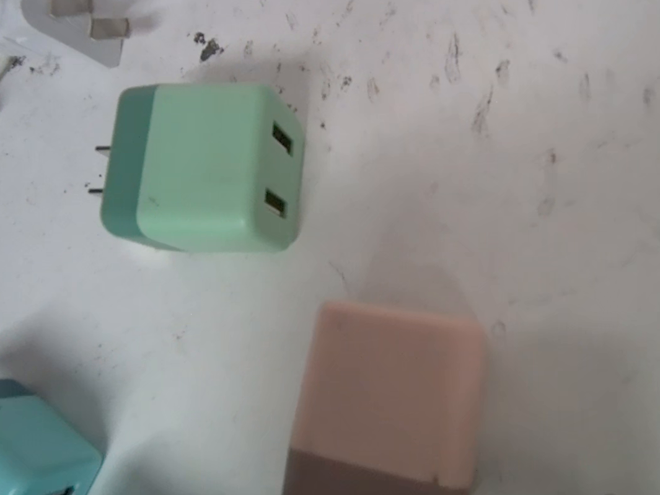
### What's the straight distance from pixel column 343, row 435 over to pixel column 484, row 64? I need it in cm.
Roughly 10.4cm in a straight line.

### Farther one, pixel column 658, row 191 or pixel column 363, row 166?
Pixel column 363, row 166 is more distant.

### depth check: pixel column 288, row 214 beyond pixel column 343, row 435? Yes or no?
Yes

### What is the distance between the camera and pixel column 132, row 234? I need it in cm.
Roughly 12.7cm from the viewpoint.

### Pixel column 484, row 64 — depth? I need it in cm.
12.1cm.

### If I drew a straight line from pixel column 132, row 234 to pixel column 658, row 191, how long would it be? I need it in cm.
I get 14.0cm.

